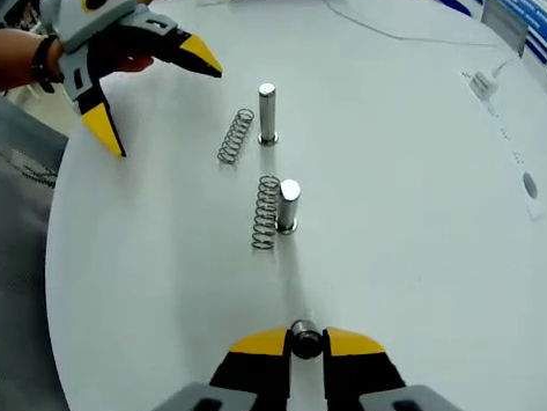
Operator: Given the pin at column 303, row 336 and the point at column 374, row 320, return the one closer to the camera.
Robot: The pin at column 303, row 336.
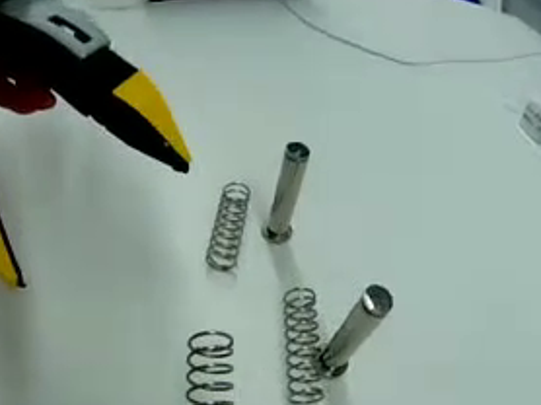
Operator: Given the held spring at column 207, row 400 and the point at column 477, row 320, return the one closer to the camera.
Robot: The held spring at column 207, row 400.
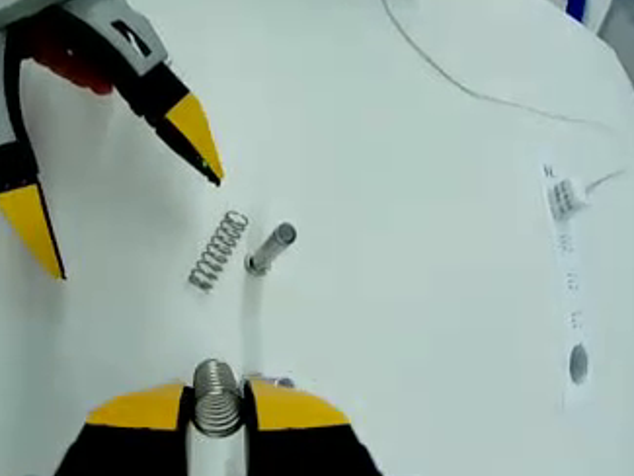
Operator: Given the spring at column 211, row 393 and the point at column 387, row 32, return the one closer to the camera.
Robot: The spring at column 211, row 393.
